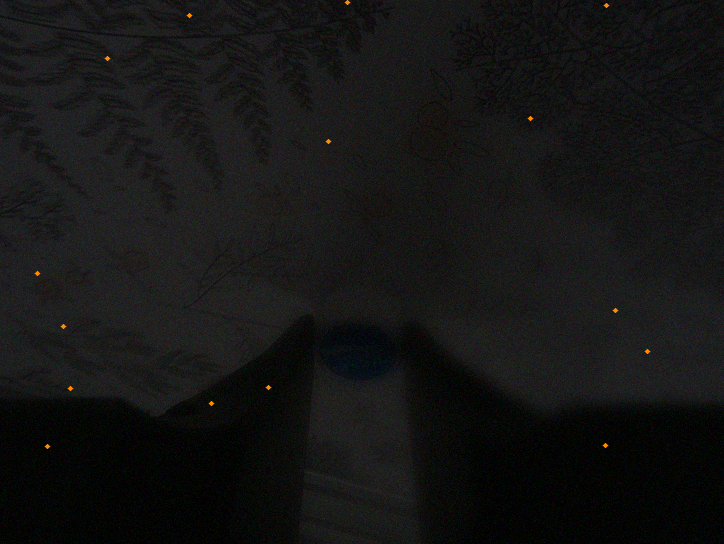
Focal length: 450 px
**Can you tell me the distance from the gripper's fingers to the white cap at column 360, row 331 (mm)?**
17

